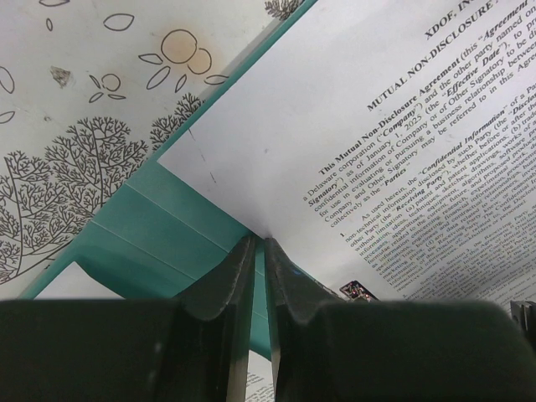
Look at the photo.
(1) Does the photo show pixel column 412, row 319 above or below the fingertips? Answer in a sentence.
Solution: Pixel column 412, row 319 appears below the fingertips in the photo.
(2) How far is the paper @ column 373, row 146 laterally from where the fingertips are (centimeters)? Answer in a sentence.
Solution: The side-to-side move that centers the gripper on the paper @ column 373, row 146 is 4.6cm right.
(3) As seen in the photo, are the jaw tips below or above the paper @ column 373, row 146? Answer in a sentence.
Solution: In the photo, the jaw tips are below the paper @ column 373, row 146.
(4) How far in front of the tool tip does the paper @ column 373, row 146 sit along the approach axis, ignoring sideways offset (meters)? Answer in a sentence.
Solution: The forward offset of the paper @ column 373, row 146 from the gripper's fingertips along the gripper's axis is 0.020m.
